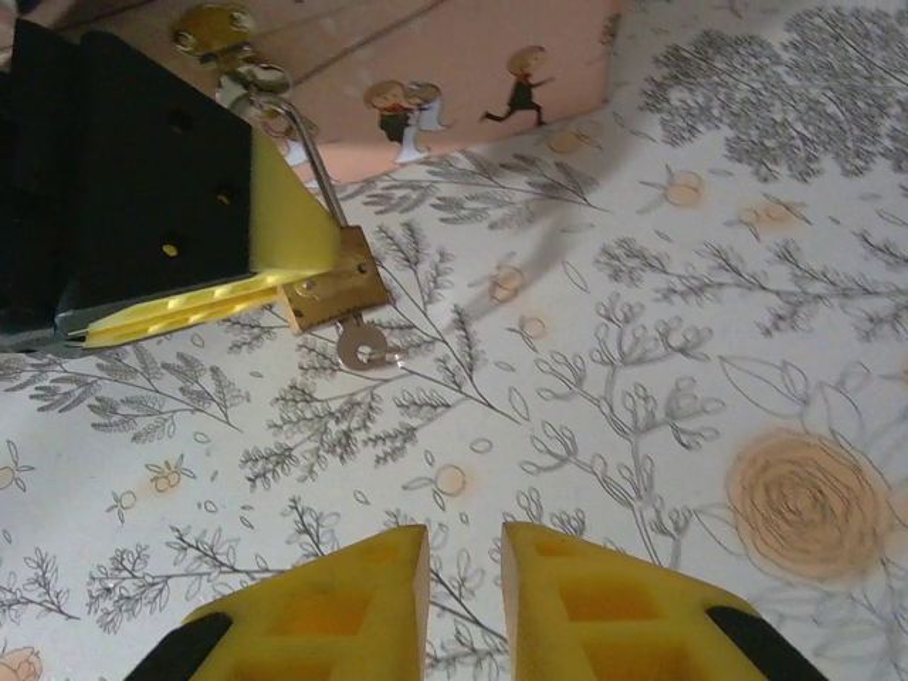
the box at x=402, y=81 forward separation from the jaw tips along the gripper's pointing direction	4.9 inches
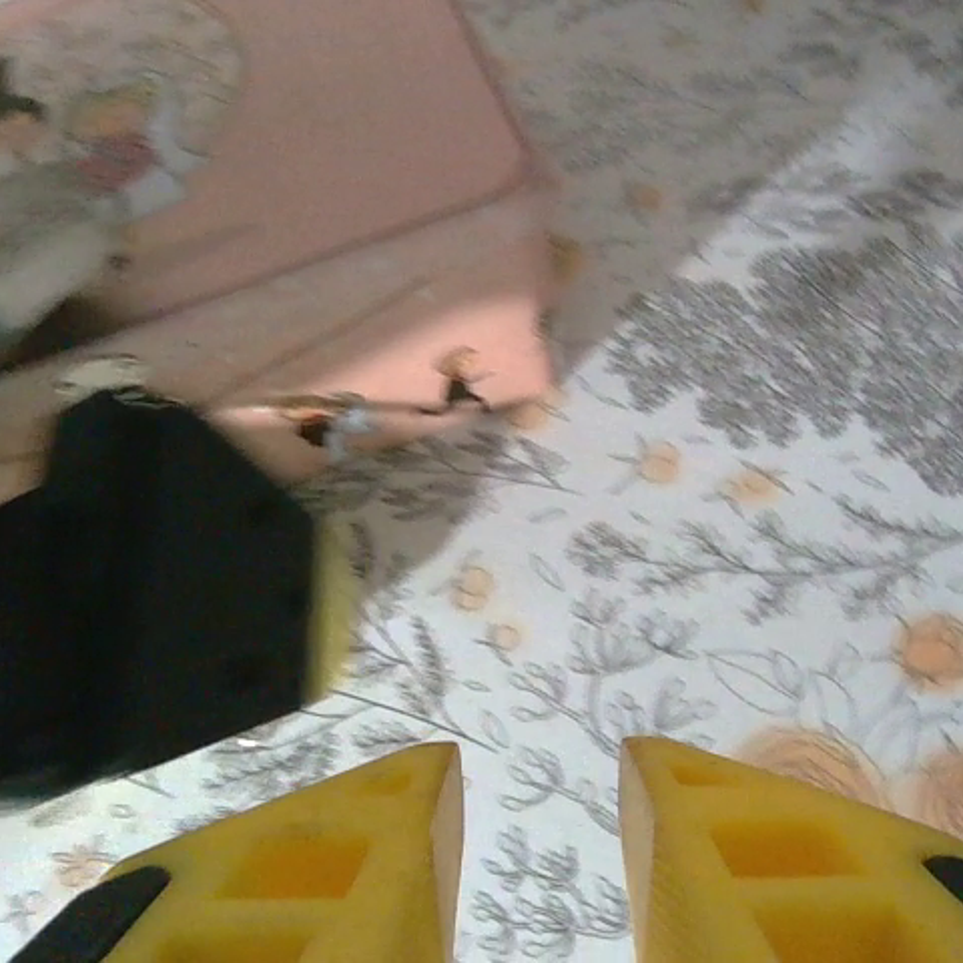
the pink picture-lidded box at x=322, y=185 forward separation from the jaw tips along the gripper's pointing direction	5.8 inches
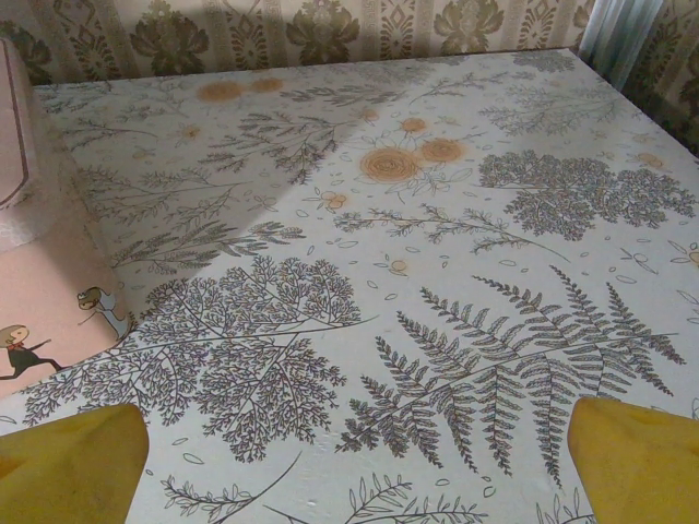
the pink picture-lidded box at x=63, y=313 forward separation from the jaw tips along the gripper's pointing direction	3.0 inches
